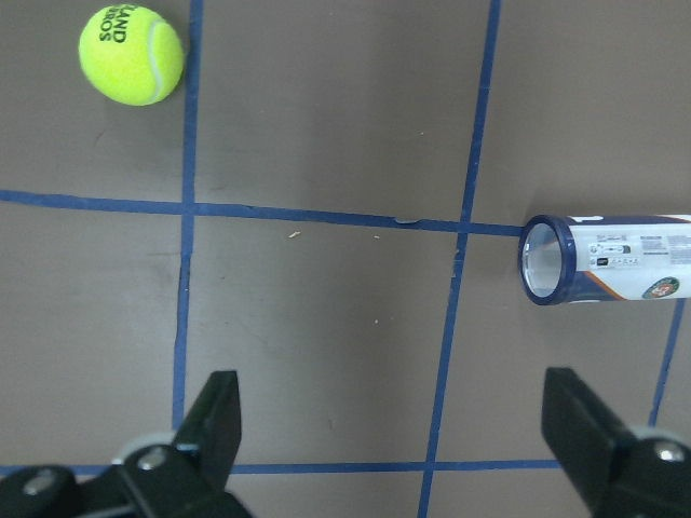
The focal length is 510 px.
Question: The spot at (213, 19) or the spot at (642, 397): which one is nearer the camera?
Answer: The spot at (213, 19) is the nearer one.

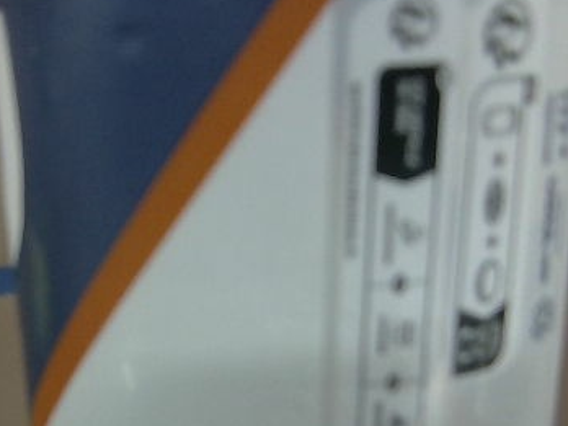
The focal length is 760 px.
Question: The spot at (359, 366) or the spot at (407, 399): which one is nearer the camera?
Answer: The spot at (359, 366) is the nearer one.

